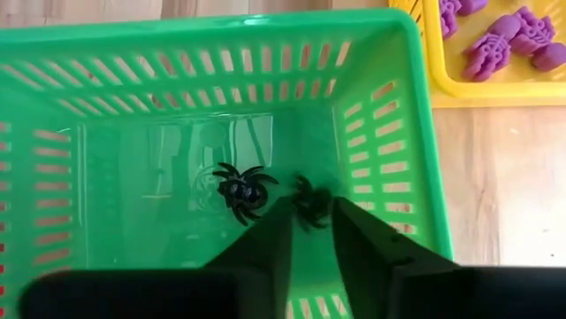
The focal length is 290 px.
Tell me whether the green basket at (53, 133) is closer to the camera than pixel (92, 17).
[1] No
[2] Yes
[2]
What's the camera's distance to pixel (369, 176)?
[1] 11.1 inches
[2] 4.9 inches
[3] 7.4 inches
[2]
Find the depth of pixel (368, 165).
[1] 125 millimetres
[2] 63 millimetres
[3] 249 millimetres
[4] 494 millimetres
[1]
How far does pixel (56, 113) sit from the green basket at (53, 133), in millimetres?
9 millimetres.
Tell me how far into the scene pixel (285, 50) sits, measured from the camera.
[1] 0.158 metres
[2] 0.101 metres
[2]
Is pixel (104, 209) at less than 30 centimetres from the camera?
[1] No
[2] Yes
[2]
